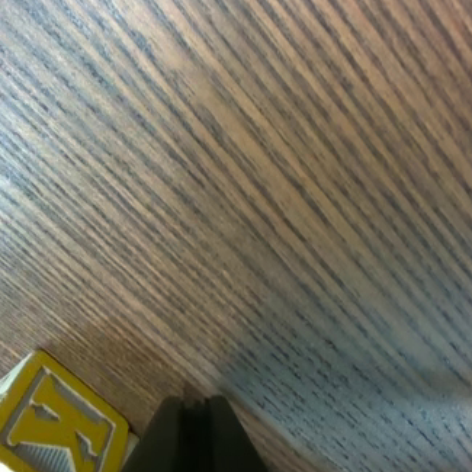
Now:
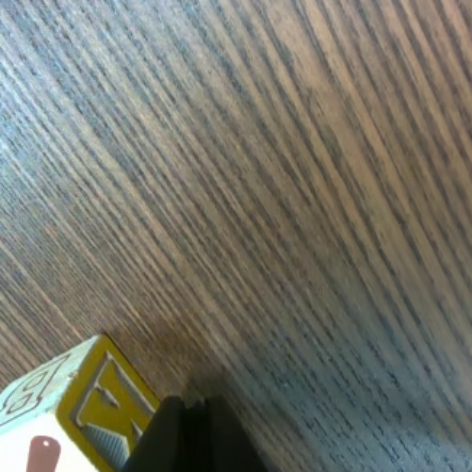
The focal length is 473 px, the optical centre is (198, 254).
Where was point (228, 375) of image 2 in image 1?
[169, 368]
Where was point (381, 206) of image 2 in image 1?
[274, 175]
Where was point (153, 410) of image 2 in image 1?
[104, 416]
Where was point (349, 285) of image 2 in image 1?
[263, 259]
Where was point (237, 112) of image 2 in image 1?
[110, 108]
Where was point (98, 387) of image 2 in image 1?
[33, 403]
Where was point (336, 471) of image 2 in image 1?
[298, 444]
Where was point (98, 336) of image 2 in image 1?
[33, 352]
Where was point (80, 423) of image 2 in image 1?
[11, 443]
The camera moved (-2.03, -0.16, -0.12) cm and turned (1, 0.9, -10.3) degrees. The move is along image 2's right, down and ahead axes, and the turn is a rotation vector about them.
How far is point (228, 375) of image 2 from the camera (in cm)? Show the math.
In image 1: (169, 368)
Lens distortion: small
Without the rotation = (169, 368) rotated by (-1, -0.9, 10.3) degrees = (141, 369)
Shift in x = 141 − 228 = -87 px
Pixels from centre = 141 − 198 = -57 px
Depth = (focal length × move right − pixels from centre × move ahead) ÷ shift = (473 × (-2.03) − (-57) × (-0.12)) ÷ (-87) = (-960.19 − 6.84) ÷ (-87) = -967.03 ÷ (-87) = 11.1 cm
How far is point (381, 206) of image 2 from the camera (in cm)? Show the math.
In image 1: (274, 175)
Lens distortion: small
Without the rotation = (274, 175) rotated by (-1, -0.9, 10.3) degrees = (278, 198)
Shift in x = 278 − 381 = -103 px
Pixels from centre = 278 − 198 = 80 px
Depth = (focal length × move right − pixels from centre × move ahead) ÷ shift = (473 × (-2.03) − 80 × (-0.12)) ÷ (-103) = (-960.19 − (-9.6)) ÷ (-103) = -950.59 ÷ (-103) = 9.2 cm
